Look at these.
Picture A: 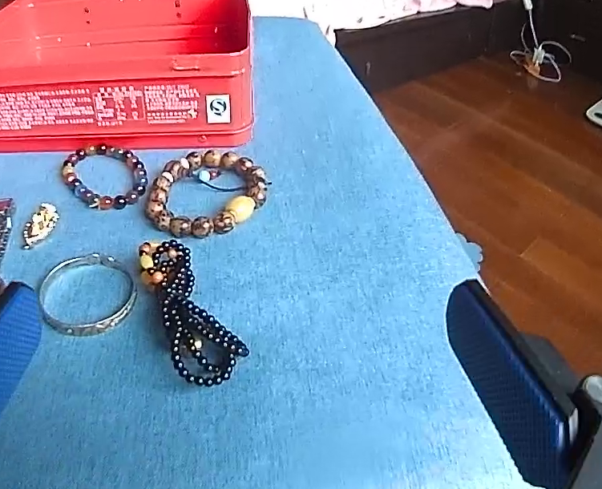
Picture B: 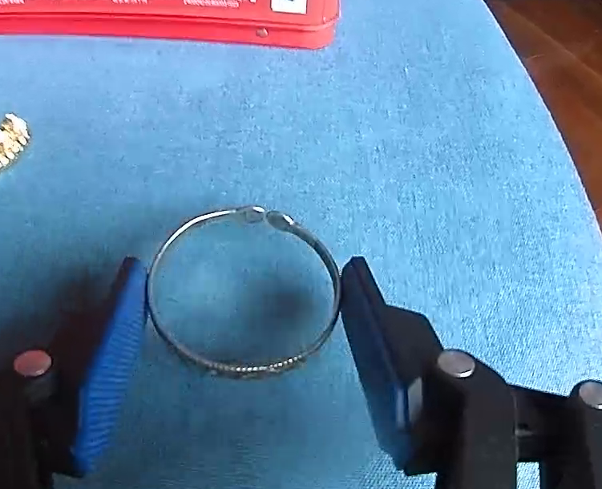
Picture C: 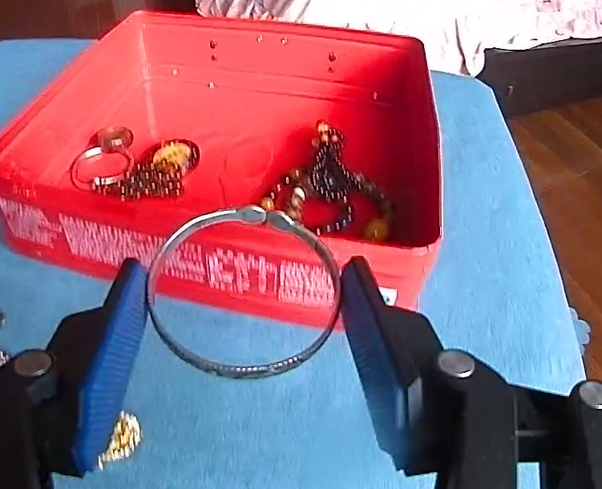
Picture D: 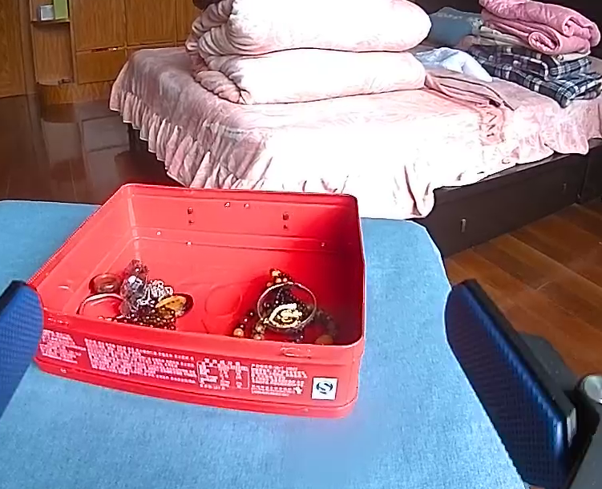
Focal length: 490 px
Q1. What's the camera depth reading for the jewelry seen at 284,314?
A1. 39.8 centimeters, roughly.

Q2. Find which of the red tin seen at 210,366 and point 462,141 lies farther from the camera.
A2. Probably point 462,141.

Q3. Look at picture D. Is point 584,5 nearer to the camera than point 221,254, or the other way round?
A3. Point 221,254 sits closer.

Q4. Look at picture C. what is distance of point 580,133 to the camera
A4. Estimated at 132.7 centimeters.

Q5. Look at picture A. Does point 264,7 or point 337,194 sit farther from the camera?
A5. It would be point 264,7.

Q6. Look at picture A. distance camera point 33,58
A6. Its depth is about 43.9 centimeters.

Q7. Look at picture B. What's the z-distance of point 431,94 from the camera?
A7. 20.1 centimeters or so.

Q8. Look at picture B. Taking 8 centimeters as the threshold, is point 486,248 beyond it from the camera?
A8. Yes

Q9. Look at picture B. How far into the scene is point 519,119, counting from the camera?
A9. 19.8 centimeters.

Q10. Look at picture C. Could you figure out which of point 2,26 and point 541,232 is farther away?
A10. Point 2,26, it's more distant.

